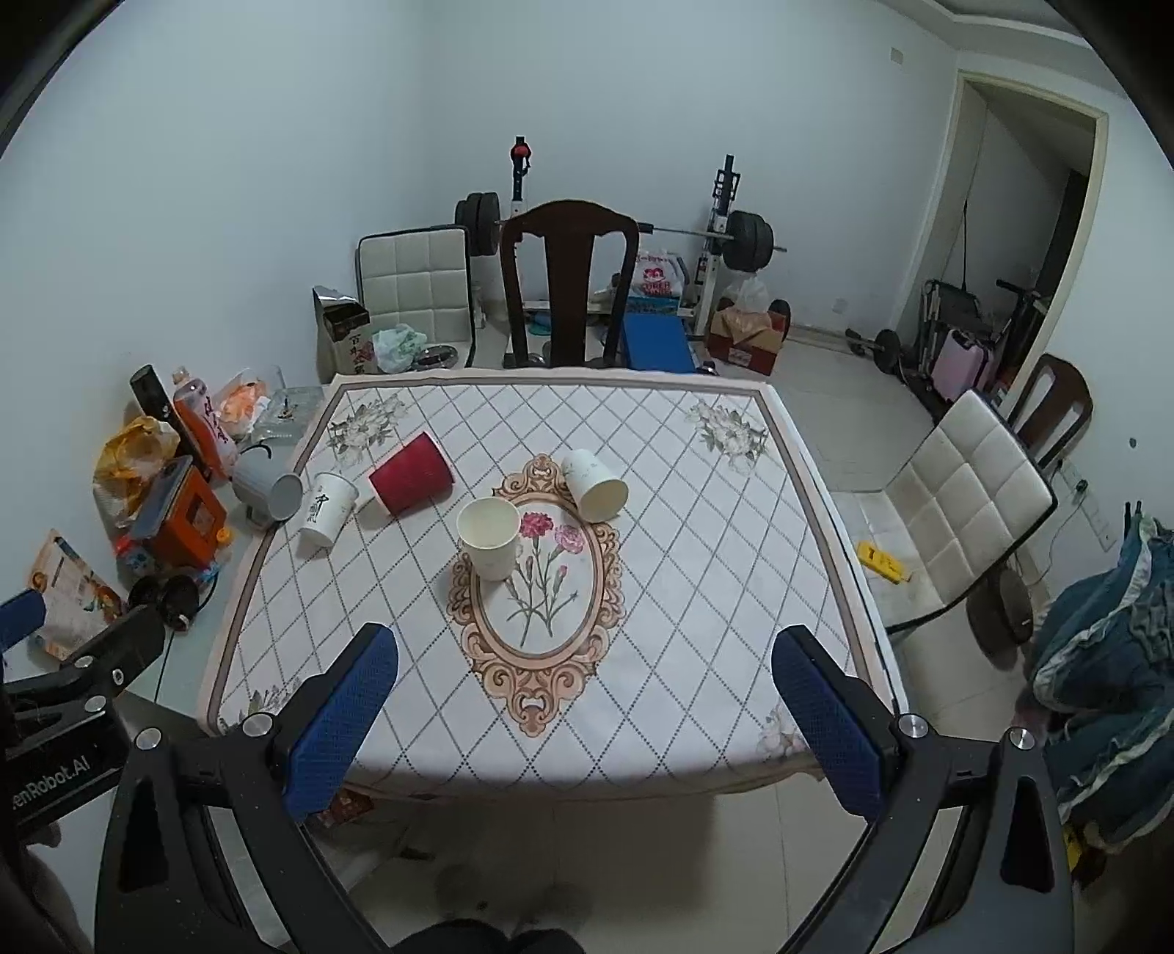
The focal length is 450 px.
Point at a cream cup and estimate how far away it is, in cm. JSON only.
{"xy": [490, 538], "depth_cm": 50.9}
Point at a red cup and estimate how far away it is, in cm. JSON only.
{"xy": [409, 481], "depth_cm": 59.3}
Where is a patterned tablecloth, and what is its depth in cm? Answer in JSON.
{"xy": [698, 588], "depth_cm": 57.2}
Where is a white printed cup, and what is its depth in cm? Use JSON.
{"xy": [329, 516], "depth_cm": 55.6}
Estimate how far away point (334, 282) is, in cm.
117.9
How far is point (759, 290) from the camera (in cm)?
206.1
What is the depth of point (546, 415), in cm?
78.4
